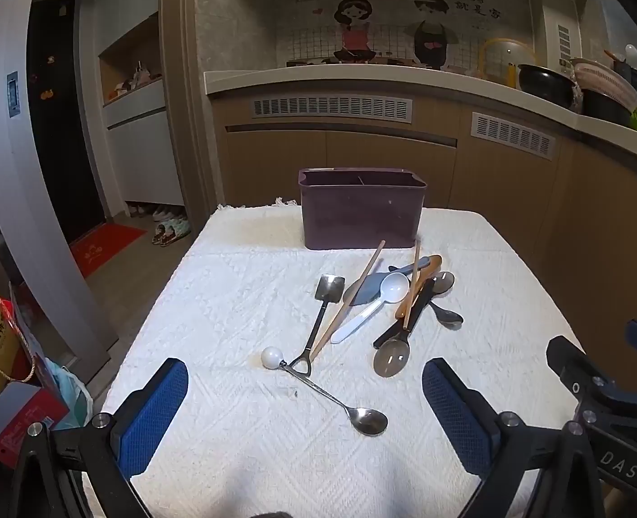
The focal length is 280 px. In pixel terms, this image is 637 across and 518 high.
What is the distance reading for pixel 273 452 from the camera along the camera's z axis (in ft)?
0.60

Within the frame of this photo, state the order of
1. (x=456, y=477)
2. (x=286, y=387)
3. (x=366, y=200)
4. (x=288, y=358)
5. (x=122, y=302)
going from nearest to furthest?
(x=456, y=477) → (x=286, y=387) → (x=288, y=358) → (x=366, y=200) → (x=122, y=302)

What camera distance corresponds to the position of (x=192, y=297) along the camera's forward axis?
1.121 ft

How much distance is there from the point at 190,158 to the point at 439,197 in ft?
3.20

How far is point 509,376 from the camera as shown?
0.23 m

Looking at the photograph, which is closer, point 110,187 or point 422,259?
point 422,259

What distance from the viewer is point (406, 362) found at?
253mm

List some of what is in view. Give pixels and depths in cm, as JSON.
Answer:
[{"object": "white quilted cloth", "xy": [226, 289], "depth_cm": 35.6}, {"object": "red mat", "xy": [104, 248], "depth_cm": 149.5}, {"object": "steel spoon", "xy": [354, 413], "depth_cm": 21.3}, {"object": "dark purple utensil holder", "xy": [362, 207], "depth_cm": 39.1}, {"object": "shovel-shaped spoon", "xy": [323, 309], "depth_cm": 32.4}, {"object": "white plastic spoon", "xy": [374, 304], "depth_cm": 31.2}]

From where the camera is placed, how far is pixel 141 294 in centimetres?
110.2

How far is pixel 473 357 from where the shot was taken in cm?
25.5

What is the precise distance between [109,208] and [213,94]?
1570 millimetres

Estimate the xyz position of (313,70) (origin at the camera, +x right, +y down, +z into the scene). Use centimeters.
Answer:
(-0.8, -62.4, 76.6)

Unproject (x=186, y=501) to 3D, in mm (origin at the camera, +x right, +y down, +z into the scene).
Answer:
(-101, 187, 135)

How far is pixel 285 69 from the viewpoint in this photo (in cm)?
79.3

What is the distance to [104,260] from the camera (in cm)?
136.7

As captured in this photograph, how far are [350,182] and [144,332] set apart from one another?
0.38 m

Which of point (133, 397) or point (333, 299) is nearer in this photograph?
point (133, 397)

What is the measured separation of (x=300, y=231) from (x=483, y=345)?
13.36 inches
